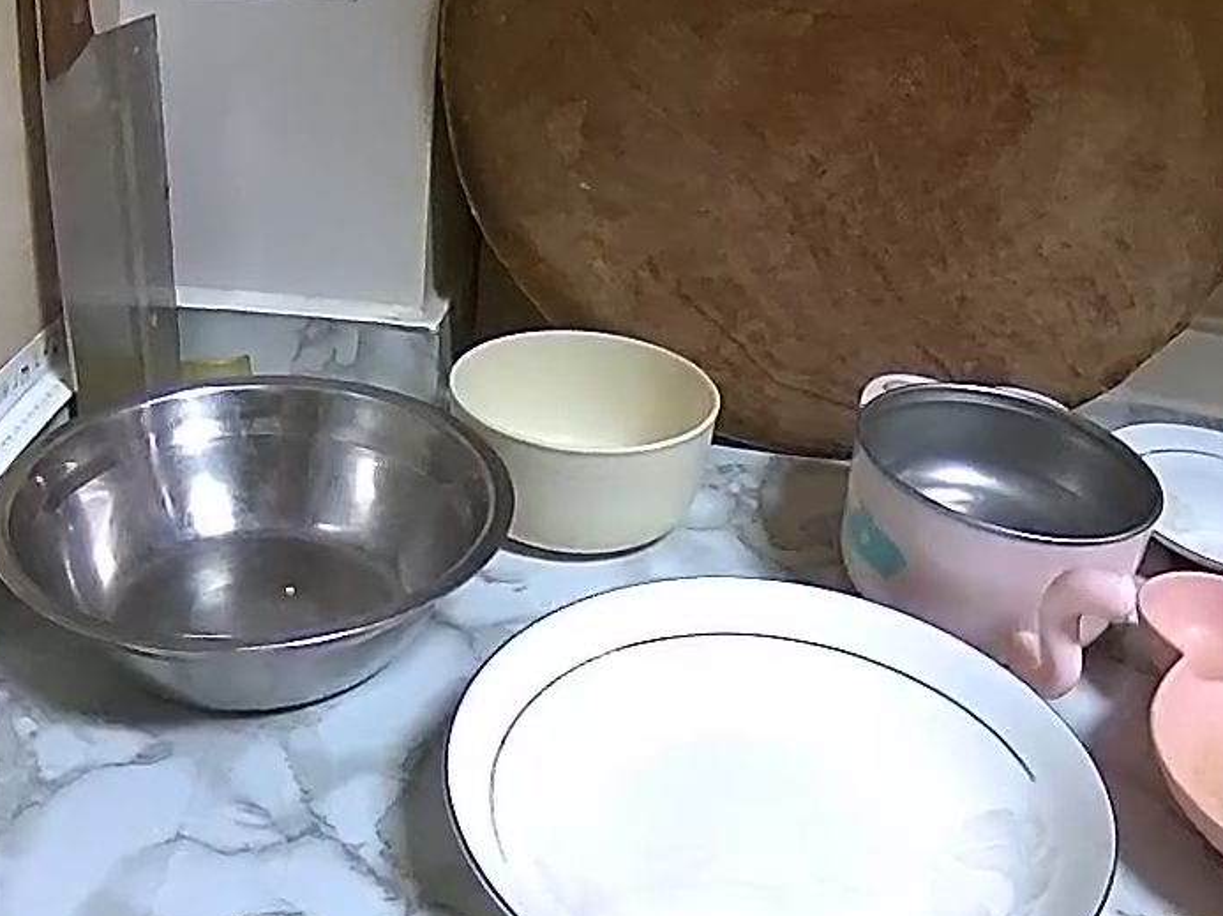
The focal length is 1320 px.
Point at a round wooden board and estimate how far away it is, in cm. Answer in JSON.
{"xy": [874, 45], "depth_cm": 51.3}
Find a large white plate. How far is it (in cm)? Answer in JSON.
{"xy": [777, 812], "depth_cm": 41.2}
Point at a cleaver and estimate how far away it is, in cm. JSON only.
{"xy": [106, 186], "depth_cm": 47.4}
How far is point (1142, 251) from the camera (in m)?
0.58
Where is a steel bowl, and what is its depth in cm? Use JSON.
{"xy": [247, 539], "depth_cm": 50.0}
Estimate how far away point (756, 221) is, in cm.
56.1
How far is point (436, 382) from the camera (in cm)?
59.3
